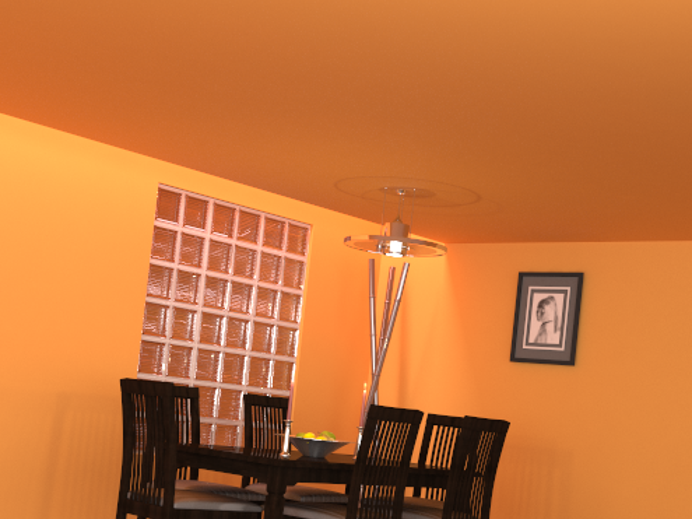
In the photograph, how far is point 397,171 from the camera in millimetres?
4879

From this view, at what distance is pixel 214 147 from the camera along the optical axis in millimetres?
4775

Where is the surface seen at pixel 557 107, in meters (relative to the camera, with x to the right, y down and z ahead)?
(0.61, -0.44, 3.71)

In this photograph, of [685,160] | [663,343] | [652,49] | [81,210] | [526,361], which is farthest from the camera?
[526,361]

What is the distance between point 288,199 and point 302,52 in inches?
117

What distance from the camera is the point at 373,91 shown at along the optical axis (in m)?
3.73

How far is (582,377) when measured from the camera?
603 centimetres

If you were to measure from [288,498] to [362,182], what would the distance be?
4.43 feet

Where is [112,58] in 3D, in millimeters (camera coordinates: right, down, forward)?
(-681, -584, 3645)

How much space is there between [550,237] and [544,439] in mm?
991

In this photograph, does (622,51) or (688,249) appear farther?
(688,249)

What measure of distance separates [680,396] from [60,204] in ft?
9.51

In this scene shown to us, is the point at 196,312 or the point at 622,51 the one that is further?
the point at 196,312

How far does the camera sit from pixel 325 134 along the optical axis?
437 cm

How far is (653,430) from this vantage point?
5749 mm

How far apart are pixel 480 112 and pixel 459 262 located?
2.79m

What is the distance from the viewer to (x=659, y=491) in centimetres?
568

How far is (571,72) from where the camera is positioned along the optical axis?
3348mm

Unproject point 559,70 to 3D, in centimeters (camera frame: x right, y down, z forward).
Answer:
(56, -49, 334)

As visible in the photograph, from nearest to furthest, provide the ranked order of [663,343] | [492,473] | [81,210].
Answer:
1. [492,473]
2. [81,210]
3. [663,343]

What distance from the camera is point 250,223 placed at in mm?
6170

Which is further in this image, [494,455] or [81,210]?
[81,210]

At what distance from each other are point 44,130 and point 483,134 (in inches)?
79.2
